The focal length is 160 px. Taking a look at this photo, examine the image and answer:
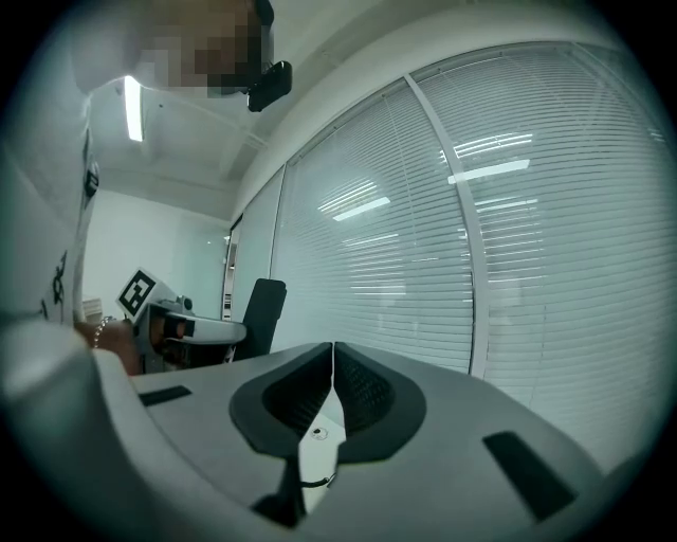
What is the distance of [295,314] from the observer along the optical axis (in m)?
0.81

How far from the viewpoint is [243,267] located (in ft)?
4.86

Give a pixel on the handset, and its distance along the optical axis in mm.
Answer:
[262, 308], 191 mm

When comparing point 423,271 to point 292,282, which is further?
point 292,282

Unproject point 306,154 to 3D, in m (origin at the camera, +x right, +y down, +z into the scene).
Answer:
(-0.251, -0.864, 1.046)

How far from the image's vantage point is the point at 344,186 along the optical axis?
0.71 metres

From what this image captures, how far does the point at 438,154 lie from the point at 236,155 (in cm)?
297.7

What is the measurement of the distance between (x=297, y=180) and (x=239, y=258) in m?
1.18

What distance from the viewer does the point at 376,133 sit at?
0.63 metres

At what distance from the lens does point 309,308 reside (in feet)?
2.44

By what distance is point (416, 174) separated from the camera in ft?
1.58

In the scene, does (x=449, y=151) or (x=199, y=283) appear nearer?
(x=449, y=151)

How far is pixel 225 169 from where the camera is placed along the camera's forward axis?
230.6 centimetres

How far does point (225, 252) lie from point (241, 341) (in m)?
3.03

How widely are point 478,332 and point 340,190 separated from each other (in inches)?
30.02

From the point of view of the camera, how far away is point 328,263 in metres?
0.71

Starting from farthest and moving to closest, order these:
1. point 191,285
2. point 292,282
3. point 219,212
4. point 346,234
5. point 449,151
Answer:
point 219,212 → point 191,285 → point 292,282 → point 346,234 → point 449,151

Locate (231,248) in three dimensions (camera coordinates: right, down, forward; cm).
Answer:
(-191.9, -35.5, 250.6)
